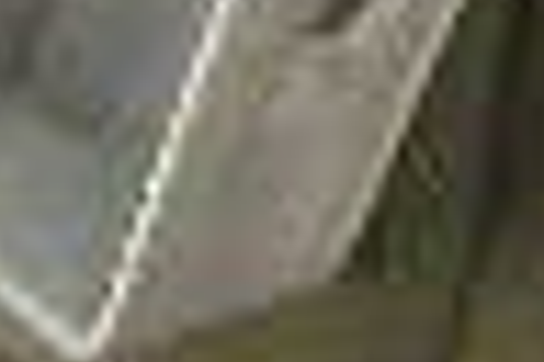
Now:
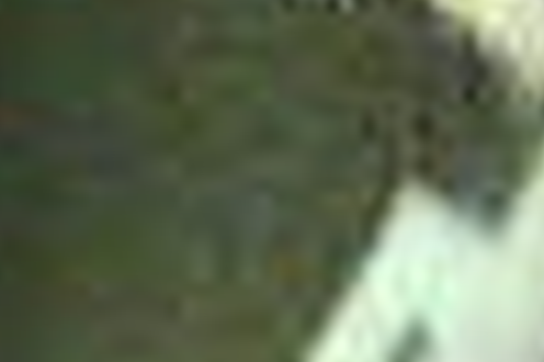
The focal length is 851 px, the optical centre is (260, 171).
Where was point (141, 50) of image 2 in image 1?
out of view
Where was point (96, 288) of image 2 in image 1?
out of view
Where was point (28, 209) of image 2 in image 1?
out of view
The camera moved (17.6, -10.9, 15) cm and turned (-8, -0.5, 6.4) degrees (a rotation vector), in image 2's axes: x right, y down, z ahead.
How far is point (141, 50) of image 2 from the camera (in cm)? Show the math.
Match in image 1: out of view, so can't triangulate
Depth ≈ 13.9 cm
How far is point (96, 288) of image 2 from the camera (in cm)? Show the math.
Match in image 1: out of view, so can't triangulate
Depth ≈ 16.0 cm
